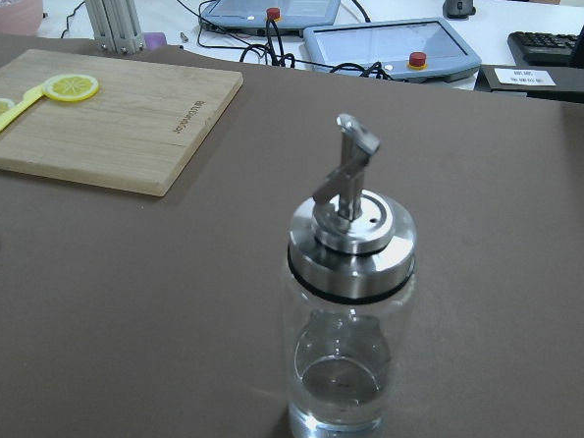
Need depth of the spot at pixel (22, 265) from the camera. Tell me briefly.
Estimated at 38.5 cm.
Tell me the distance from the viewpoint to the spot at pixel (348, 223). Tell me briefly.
17.0 cm, roughly.
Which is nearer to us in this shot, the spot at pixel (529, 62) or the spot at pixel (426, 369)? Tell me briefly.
The spot at pixel (426, 369) is closest.
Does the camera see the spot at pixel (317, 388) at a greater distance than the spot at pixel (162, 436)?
No.
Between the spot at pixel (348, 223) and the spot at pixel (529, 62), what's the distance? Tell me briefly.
Estimated: 84.6 cm.
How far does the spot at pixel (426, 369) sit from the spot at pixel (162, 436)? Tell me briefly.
It comes to 17.8 cm.
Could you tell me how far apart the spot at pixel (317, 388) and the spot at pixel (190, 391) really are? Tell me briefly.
About 12.0 cm.
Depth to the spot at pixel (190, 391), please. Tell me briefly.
30.3 cm from the camera.
